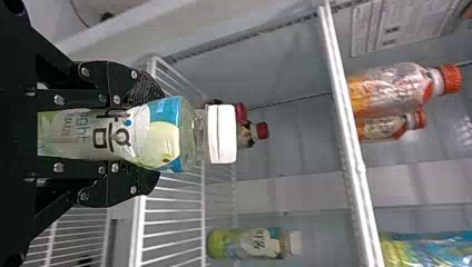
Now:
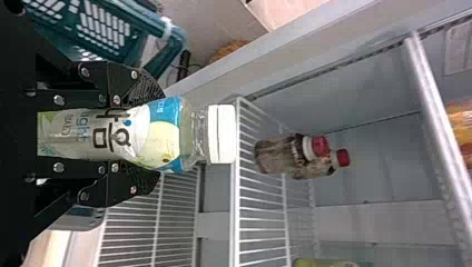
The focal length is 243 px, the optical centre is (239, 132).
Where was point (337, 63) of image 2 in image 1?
[259, 29]
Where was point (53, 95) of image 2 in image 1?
on the gripper
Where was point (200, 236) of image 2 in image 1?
[115, 218]
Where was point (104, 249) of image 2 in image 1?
out of view
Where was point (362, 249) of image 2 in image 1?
[275, 219]
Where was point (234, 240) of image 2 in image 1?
[139, 210]
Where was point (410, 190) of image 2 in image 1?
[318, 163]
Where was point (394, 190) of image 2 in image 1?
[306, 164]
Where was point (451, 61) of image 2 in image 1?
[355, 42]
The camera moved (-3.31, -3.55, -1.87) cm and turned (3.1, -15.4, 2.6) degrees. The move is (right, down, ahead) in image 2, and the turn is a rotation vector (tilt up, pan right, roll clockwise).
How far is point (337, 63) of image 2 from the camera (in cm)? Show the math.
Match in image 1: (259, 29)
Lens distortion: small
Corrected for the turn = (259, 29) rotated by (-3.1, 15.4, -2.6) degrees = (322, 36)
Disparity in y = 36 - 63 = -27 px
Pixels from centre = 36 - 132 = -96 px
Depth = (focal length · move down - pixels from centre · move ahead) / disparity = (243 · (-3.55) - (-96) · (-1.87)) / (-27) = (-862.65 - 179.52) / (-27) = -1042.17 / (-27) = 38.6 cm
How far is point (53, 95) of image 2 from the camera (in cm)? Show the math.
Match in image 1: it moves with the camera, so can't triangulate
Depth by eye ≈ 10.4 cm
